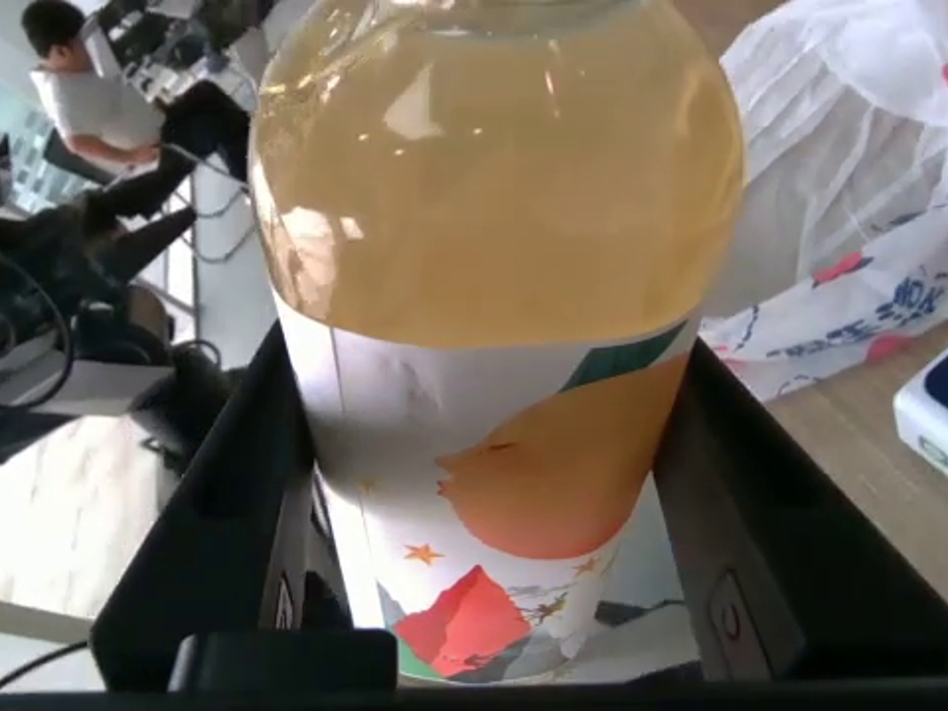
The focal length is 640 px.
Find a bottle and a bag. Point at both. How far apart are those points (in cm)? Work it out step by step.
Bottle: pixel (500, 139), depth ≈ 6.9 cm
Bag: pixel (895, 87), depth ≈ 42.3 cm
Gap across the image ≈ 35.0 cm
Depth gap = 42.3 - 6.9 = 35.4 cm
Distance = √(gap across the image² + depth gap²) = √(35.0² + 35.4²) = 49.8 cm
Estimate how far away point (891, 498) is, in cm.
35.9
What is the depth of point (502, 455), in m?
0.088
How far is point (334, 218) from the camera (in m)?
0.074
